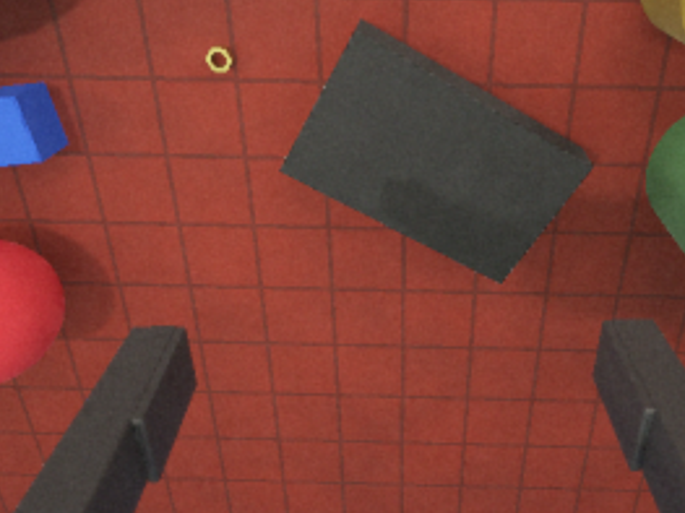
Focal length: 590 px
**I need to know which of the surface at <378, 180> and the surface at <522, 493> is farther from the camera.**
The surface at <522, 493>, by depth.

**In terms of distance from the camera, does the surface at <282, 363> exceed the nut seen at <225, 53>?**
yes

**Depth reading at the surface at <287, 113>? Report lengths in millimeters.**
I'd say 260mm.

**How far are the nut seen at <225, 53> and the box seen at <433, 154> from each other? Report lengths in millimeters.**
Just about 95mm.

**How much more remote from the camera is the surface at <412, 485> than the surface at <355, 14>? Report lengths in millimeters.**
Something like 152mm.

